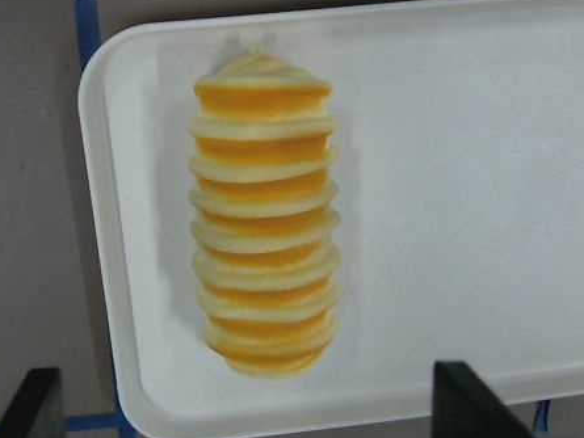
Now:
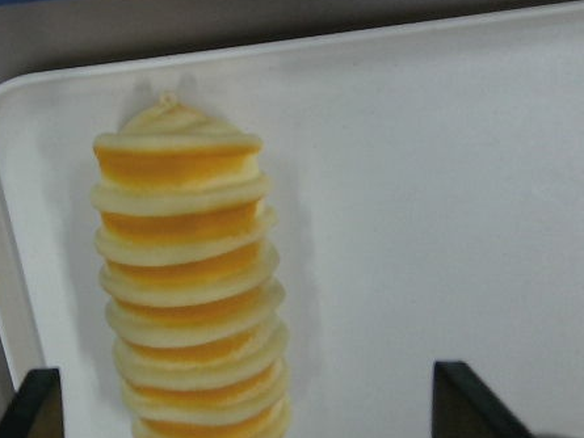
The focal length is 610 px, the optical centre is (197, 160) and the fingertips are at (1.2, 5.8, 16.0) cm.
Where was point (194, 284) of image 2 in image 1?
[275, 199]
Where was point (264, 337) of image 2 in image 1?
[324, 251]
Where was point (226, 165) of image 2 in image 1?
[307, 103]
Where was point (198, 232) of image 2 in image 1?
[283, 156]
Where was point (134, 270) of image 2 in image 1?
[226, 186]
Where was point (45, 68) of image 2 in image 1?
[157, 20]
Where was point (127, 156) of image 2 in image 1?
[228, 92]
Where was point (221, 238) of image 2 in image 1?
[300, 161]
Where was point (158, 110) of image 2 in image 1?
[248, 59]
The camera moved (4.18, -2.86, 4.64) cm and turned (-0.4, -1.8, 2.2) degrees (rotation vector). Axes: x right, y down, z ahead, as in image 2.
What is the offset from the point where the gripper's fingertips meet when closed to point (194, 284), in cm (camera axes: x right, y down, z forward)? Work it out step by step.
Same point in image 1: (275, 199)
Lens distortion: small
Without the rotation = (275, 199) rotated by (0.4, 1.8, -2.2) degrees = (296, 191)
Parallax in x = 296 - 194 = 102 px
Pixels from centre = 296 - 197 = 99 px
Depth = (focal length * move right - pixels from centre * move ahead) / parallax = (610 * 4.18 - 99 * 4.64) / 102 = (2549.8 - 459.36) / 102 = 2090.44 / 102 = 20.5 cm
Right of the camera = (x - centre x) * depth / focal length = (194 - 197) * 20.5 / 610 = -0.1 cm
Down from the camera = (y - centre y) * depth / focal length = (284 - 160) * 20.5 / 610 = 4.2 cm
Offset = (right, down, depth) - fingertips = (-0.1, 4.2, 20.5) - (1.2, 5.8, 16.0) = (-1.3, -1.6, 4.5) cm
If I closed now, would that point be between the fingertips? no
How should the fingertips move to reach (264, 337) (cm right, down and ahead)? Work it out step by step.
Same point in image 1: (324, 251)
Lens distortion: small
Without the rotation = (324, 251) rotated by (0.4, 1.8, -2.2) degrees = (347, 242)
Parallax in y = 242 - 337 = -95 px
Pixels from centre = 242 - 160 = 82 px
Depth = (focal length * move down - pixels from centre * move ahead) / parallax = (610 * (-2.86) - 82 * 4.64) / (-95) = (-1744.6 - 380.48) / (-95) = -2125.08 / (-95) = 22.4 cm
Right of the camera = (x - centre x) * depth / focal length = (264 - 197) * 22.4 / 610 = 2.5 cm
Down from the camera = (y - centre y) * depth / focal length = (337 - 160) * 22.4 / 610 = 6.5 cm
Offset = (right, down, depth) - fingertips = (2.5, 6.5, 22.4) - (1.2, 5.8, 16.0) = (1.3, 0.7, 6.4) cm
If I closed now, would that point be between the fingertips? no
